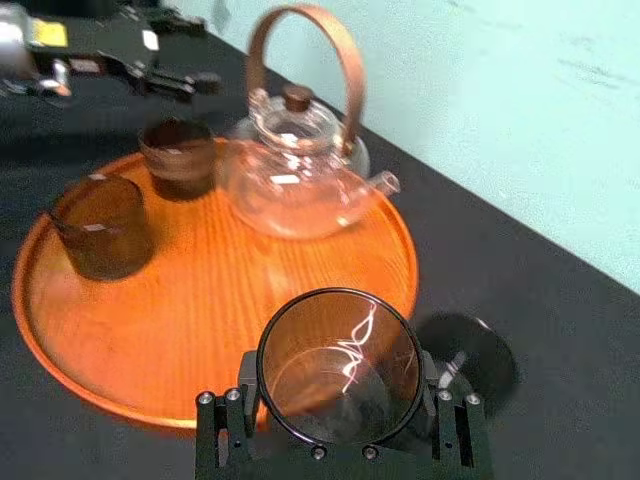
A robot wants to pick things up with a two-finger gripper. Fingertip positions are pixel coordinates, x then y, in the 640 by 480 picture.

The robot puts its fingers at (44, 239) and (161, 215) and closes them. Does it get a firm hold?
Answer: Yes

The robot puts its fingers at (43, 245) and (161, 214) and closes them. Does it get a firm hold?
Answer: Yes

